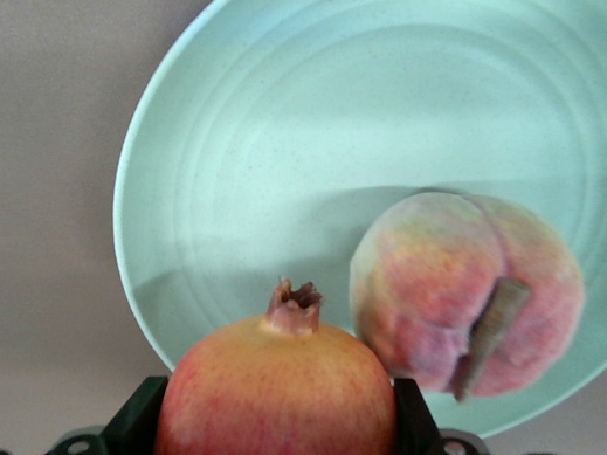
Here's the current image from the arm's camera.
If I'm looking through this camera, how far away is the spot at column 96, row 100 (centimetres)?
17 centimetres.

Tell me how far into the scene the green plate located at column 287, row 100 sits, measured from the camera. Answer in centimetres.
17 centimetres.

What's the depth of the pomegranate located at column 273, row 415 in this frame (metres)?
0.11 metres.

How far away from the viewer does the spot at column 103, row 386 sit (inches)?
9 inches.

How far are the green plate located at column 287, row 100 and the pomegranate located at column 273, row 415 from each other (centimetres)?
11 centimetres.

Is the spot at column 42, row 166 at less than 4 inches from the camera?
No.

